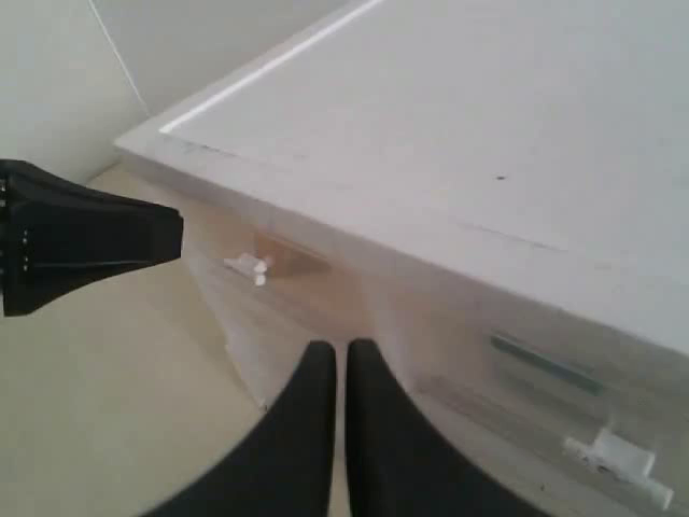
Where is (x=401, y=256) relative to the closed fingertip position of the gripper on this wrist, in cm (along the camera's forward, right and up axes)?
(3.7, 1.8, 2.6)

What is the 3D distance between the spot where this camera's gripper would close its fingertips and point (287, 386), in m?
0.030

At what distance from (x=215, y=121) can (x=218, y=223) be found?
0.057 m

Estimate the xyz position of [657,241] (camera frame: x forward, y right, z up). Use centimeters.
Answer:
(14.0, 8.2, -0.2)

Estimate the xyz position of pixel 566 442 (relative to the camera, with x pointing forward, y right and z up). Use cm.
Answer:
(16.8, 7.0, -6.5)

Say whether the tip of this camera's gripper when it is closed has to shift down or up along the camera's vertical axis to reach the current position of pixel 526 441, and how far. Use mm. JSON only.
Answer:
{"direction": "down", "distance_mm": 39}

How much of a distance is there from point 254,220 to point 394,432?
0.142 m

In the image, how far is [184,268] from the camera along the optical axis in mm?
604

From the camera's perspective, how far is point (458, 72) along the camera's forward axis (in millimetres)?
247

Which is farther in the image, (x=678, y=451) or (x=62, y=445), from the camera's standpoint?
(x=62, y=445)

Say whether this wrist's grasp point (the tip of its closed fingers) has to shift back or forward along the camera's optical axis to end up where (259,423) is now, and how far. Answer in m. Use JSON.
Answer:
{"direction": "back", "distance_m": 0.038}

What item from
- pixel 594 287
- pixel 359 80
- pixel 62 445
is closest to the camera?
pixel 594 287

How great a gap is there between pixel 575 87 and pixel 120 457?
0.406 m

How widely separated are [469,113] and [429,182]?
0.048m

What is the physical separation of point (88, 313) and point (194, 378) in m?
0.185

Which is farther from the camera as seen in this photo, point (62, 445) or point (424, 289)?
point (62, 445)

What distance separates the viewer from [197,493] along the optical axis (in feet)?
0.207

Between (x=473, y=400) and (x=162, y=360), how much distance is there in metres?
0.369

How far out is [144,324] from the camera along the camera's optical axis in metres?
0.538

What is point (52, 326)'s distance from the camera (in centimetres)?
57.0

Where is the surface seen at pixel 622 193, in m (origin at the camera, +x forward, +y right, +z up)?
(0.158, 0.082, 0.012)

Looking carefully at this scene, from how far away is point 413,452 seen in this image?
74 millimetres

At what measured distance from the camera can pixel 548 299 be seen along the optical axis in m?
0.130

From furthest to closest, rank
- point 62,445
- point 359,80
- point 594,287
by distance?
point 62,445 > point 359,80 > point 594,287

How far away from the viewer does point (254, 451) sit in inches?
2.91

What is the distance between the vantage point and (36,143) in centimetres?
74.1
